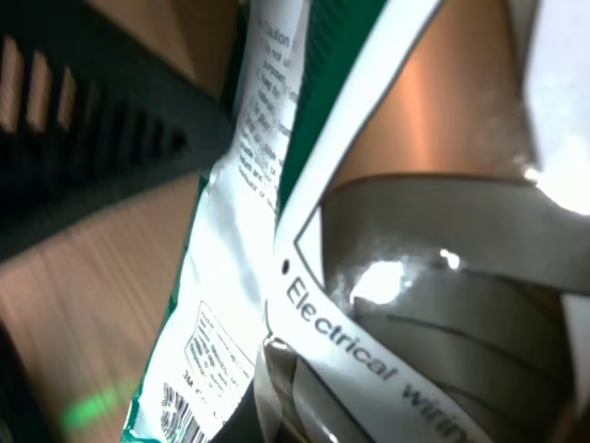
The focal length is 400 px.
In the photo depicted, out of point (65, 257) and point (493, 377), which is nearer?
point (493, 377)

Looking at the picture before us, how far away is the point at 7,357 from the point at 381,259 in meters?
0.356

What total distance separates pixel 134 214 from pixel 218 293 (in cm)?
5.3

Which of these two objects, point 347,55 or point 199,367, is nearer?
point 347,55

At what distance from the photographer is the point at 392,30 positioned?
0.232ft

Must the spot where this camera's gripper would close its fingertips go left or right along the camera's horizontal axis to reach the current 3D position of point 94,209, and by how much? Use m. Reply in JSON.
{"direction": "left", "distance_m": 0.050}

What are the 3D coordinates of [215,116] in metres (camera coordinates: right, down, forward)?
(-0.019, -0.026, 0.099)

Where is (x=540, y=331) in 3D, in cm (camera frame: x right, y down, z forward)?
(4.1, 1.8, 6.5)

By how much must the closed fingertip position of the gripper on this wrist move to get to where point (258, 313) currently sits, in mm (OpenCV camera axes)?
(-14, -8, 23)

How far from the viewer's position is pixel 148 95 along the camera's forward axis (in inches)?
3.49

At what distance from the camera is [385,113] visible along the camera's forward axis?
2.94 inches

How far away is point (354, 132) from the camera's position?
0.079m

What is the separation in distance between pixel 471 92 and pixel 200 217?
8.2cm

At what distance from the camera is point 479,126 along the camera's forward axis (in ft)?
0.216

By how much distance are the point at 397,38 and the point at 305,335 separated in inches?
2.48

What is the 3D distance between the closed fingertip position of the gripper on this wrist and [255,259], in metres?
0.034

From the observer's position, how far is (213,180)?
114 mm

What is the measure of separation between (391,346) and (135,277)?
0.117 m

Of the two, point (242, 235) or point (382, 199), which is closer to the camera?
point (382, 199)

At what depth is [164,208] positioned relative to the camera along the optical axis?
0.139 m

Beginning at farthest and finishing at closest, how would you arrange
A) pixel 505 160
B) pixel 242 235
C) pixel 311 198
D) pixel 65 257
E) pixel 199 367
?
pixel 65 257 → pixel 199 367 → pixel 242 235 → pixel 311 198 → pixel 505 160

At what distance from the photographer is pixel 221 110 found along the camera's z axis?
10.0 cm

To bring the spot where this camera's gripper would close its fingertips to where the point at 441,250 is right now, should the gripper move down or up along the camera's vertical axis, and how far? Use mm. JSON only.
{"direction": "up", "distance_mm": 29}

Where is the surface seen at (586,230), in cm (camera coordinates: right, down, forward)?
(4.5, 0.1, 5.9)

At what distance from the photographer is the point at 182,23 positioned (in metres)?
0.116

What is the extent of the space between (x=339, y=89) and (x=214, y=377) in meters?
0.098

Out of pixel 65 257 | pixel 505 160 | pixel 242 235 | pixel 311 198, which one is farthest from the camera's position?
pixel 65 257
